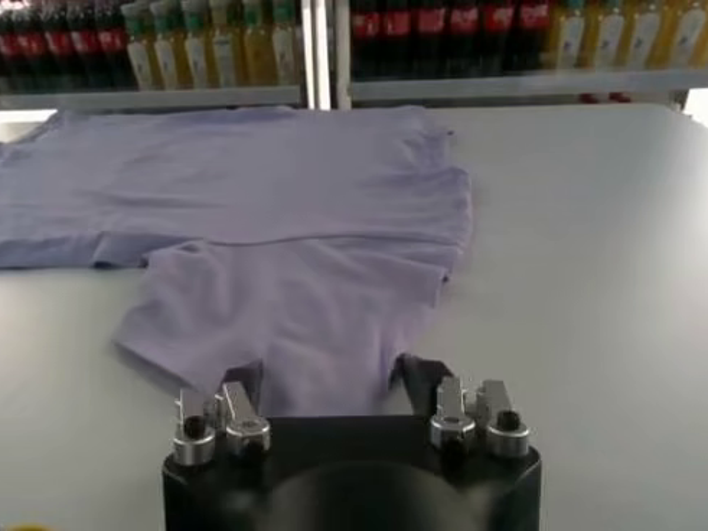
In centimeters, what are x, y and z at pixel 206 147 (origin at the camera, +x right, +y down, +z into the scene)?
(-17.6, -14.0, 56.0)

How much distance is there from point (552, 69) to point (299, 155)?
0.801 m

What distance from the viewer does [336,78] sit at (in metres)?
1.104

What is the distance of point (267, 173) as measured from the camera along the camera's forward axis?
48.5cm

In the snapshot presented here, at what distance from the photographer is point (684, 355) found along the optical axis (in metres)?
0.265

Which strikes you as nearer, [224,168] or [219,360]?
[219,360]

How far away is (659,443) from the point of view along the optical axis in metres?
0.219

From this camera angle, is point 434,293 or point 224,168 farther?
point 224,168

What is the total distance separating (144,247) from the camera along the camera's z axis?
0.363 meters

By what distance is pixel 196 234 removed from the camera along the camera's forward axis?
1.228ft

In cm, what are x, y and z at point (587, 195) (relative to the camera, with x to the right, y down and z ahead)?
(20.2, -6.0, 42.7)

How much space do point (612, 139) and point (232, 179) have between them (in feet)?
1.347

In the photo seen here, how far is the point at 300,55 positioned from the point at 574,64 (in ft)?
1.952

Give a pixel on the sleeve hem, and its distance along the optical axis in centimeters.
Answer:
[319, 391], 26.1 centimeters

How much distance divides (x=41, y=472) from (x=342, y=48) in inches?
41.85

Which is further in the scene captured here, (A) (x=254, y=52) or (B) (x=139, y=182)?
(A) (x=254, y=52)

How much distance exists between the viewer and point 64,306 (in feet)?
1.020

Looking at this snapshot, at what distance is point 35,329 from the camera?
0.955 ft
